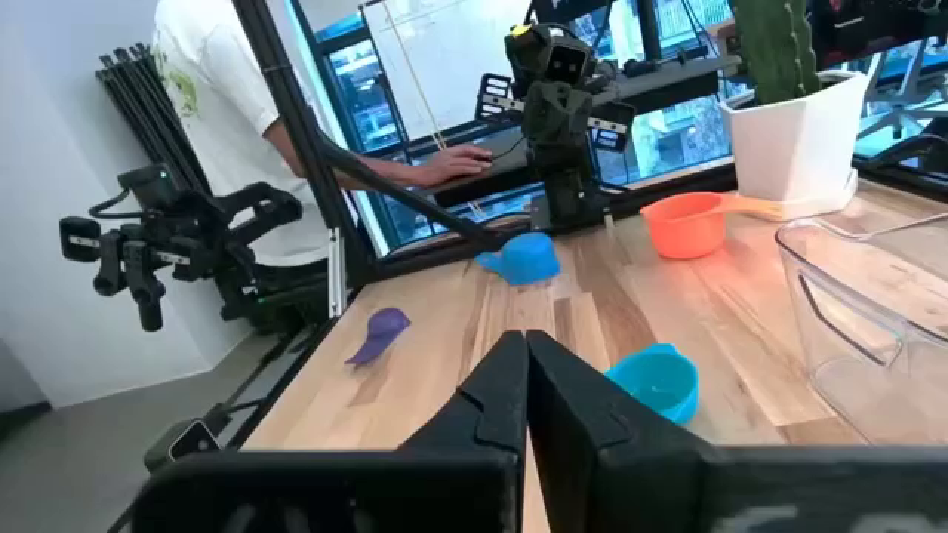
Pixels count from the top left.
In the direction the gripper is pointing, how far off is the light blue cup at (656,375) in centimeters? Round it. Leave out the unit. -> 20
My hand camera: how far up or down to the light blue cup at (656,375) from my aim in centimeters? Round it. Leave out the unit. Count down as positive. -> +14
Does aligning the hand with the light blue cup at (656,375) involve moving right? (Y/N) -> Y
